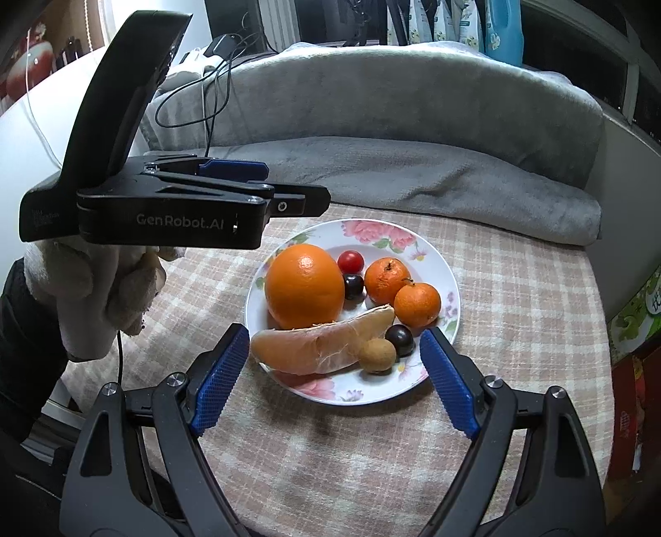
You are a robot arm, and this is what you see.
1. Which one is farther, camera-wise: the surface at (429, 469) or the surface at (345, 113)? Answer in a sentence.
Depth comparison of the surface at (429, 469) and the surface at (345, 113): the farther is the surface at (345, 113).
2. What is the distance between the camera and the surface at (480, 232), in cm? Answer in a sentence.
The surface at (480, 232) appears at a camera distance of 27.1 cm.
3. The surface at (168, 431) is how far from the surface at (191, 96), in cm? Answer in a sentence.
The distance from the surface at (191, 96) to the surface at (168, 431) is 46.9 cm.
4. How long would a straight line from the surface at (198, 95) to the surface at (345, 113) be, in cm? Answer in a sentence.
Going straight from the surface at (198, 95) to the surface at (345, 113) covers 25.8 cm.
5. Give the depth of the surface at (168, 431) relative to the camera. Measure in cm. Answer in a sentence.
By my estimate, the surface at (168, 431) is 4.8 cm from the camera.
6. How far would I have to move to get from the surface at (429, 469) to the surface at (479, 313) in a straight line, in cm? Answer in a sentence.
The distance from the surface at (429, 469) to the surface at (479, 313) is 14.5 cm.
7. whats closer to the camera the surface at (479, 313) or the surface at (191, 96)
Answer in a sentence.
Between the surface at (479, 313) and the surface at (191, 96), the lens is nearest to the surface at (479, 313).
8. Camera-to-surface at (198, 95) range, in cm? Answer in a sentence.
The surface at (198, 95) has a depth from the camera of 31.6 cm.
